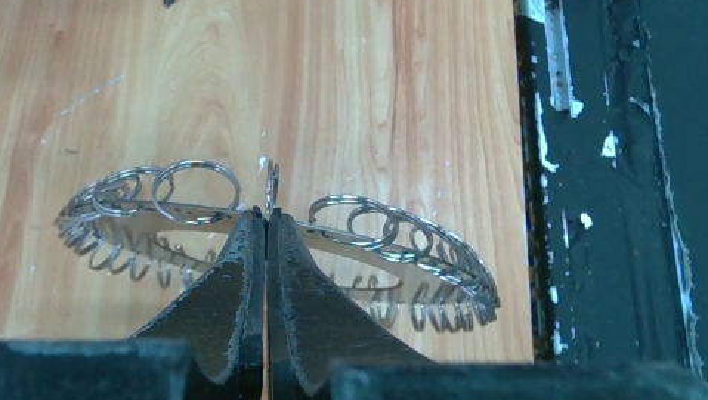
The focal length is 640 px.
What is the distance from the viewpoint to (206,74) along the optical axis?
345 millimetres

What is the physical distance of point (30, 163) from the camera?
0.323 meters

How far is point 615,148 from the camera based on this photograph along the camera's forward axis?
1.167 feet

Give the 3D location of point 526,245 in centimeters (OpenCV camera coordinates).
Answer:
(8.6, 2.2, 33.9)

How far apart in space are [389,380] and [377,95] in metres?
0.323

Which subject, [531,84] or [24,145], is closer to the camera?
[24,145]

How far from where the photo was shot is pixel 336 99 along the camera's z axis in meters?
0.348

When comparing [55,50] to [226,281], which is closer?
[226,281]

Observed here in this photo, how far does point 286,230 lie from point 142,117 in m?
0.234

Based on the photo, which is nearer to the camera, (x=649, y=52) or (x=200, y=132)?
(x=200, y=132)

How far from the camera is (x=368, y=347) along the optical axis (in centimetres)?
7.9

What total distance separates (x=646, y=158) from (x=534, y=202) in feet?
0.211

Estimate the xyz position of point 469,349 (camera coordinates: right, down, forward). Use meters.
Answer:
(0.054, 0.071, 0.323)

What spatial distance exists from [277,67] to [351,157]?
0.216ft

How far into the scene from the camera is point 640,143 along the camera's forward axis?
35.7cm

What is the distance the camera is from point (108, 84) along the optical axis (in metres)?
0.338

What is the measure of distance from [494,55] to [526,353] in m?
0.159

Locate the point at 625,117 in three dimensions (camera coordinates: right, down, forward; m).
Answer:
(0.145, -0.045, 0.360)

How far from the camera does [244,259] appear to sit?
113 millimetres

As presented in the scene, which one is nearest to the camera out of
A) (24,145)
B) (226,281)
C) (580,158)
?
(226,281)

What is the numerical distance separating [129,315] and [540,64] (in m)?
0.258

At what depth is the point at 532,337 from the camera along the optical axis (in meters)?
0.330

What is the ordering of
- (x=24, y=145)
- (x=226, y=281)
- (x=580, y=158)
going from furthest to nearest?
1. (x=580, y=158)
2. (x=24, y=145)
3. (x=226, y=281)
